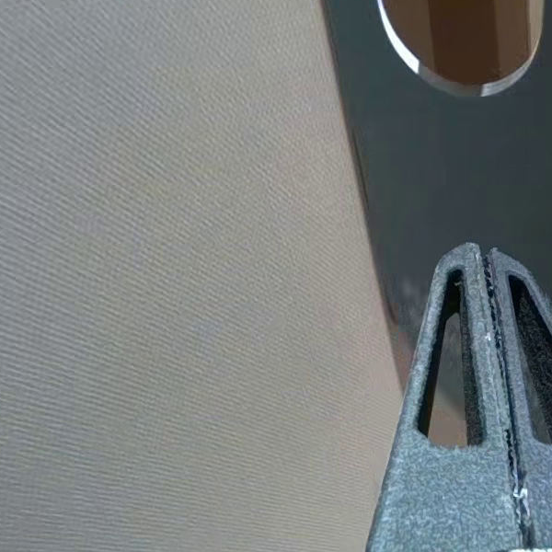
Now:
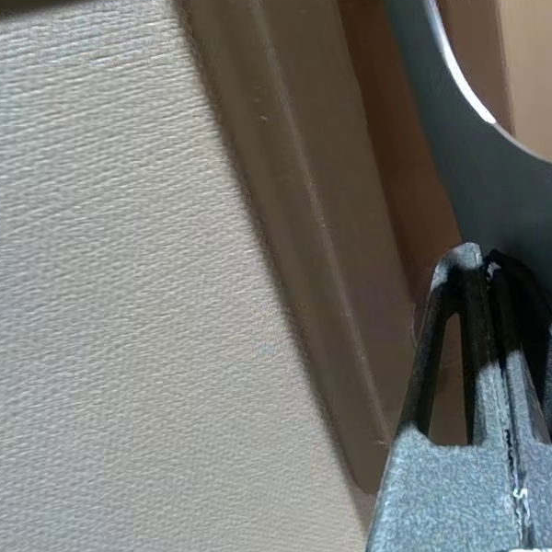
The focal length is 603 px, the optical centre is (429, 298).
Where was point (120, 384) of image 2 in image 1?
[245, 196]
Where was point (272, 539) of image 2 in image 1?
[328, 342]
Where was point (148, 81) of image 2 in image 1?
out of view
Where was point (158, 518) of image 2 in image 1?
[258, 303]
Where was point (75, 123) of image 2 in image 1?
[236, 4]
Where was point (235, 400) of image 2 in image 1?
[313, 226]
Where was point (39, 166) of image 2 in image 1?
[213, 31]
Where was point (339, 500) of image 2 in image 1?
[375, 325]
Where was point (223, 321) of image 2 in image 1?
[311, 165]
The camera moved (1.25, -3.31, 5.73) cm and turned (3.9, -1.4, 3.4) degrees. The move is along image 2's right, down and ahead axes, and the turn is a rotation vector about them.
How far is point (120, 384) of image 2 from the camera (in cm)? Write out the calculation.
Same point in image 1: (245, 196)
Lens distortion: small
Without the rotation = (245, 196) rotated by (-3.9, 1.4, -3.4) degrees = (258, 249)
Disparity in x = 258 - 120 = 138 px
Pixels from centre = 258 - 429 = -171 px
Depth = (focal length · move right - pixels from centre · move ahead) / disparity = (603 · 1.25 - (-171) · 5.73) / 138 = (753.75 - (-979.83)) / 138 = 1733.58 / 138 = 12.6 cm
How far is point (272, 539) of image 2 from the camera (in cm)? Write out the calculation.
Same point in image 1: (328, 342)
Lens distortion: small
Without the rotation = (328, 342) rotated by (-3.9, 1.4, -3.4) degrees = (346, 389)
Disparity in y = 389 - 539 = -150 px
Pixels from centre = 389 - 298 = 91 px
Depth = (focal length · move down - pixels from centre · move ahead) / disparity = (603 · (-3.31) - 91 · 5.73) / (-150) = (-1995.93 - 521.43) / (-150) = -2517.36 / (-150) = 16.8 cm
